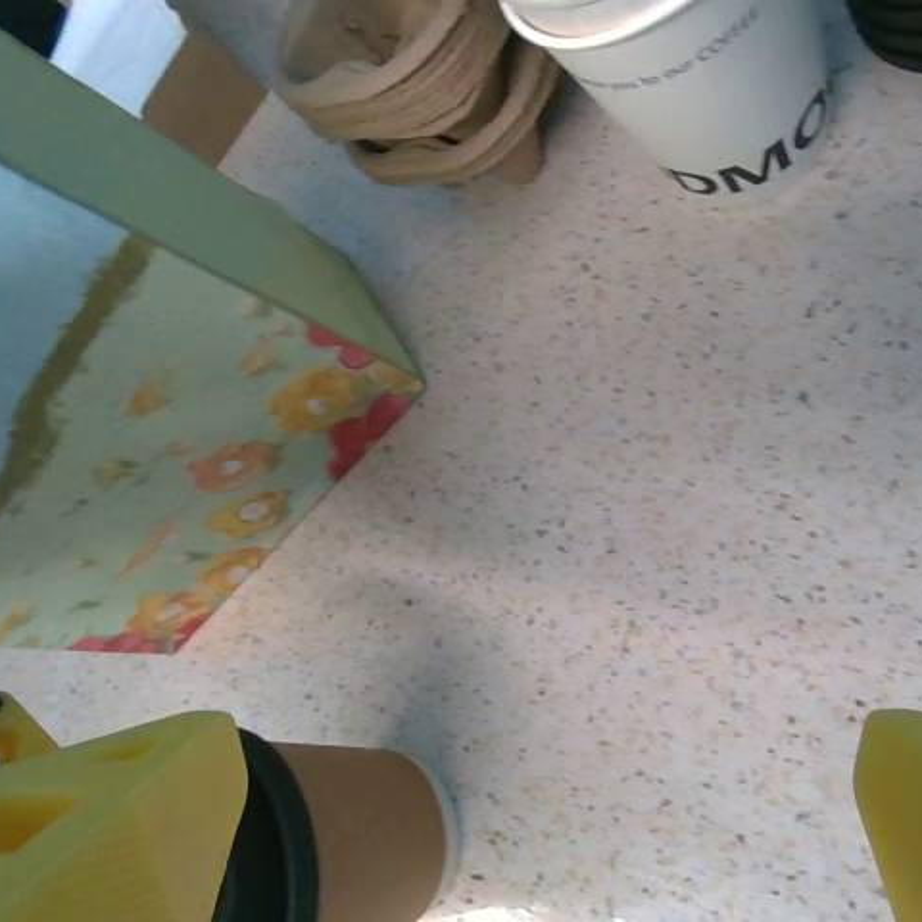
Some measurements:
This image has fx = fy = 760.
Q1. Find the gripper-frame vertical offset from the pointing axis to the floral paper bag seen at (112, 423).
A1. Down by 3.5cm.

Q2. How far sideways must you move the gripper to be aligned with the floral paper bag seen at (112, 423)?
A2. Left by 15.9cm.

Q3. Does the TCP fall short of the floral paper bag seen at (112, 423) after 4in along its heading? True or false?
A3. True.

